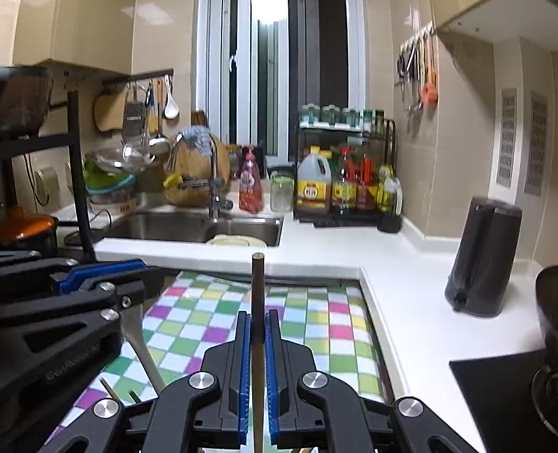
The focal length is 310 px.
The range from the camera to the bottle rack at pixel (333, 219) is 117cm.
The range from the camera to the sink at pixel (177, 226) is 126cm.
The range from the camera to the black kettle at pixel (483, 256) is 54cm.
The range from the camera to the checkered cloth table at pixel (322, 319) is 65cm.
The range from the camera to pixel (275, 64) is 130cm.
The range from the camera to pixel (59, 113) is 101cm.
